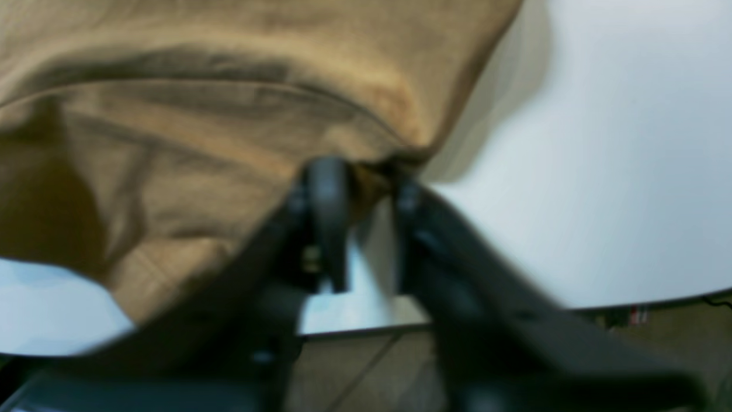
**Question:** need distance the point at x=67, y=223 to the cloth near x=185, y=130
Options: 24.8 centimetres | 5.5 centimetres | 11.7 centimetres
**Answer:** 5.5 centimetres

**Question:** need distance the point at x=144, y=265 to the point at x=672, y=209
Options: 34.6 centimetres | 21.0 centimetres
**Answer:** 21.0 centimetres

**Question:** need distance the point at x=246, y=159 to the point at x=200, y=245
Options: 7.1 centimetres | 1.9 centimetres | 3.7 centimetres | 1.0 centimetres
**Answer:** 3.7 centimetres

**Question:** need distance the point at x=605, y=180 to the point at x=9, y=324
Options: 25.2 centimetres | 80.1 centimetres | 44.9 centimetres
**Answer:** 25.2 centimetres

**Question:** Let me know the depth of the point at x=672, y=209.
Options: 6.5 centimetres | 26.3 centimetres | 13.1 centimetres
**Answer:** 13.1 centimetres

